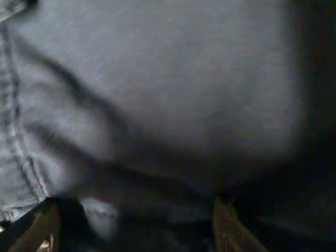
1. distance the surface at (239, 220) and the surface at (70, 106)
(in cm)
6.7
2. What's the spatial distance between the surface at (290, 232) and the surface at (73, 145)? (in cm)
8.0
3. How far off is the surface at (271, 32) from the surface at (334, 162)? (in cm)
4.5
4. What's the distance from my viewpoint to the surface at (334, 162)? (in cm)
8.7
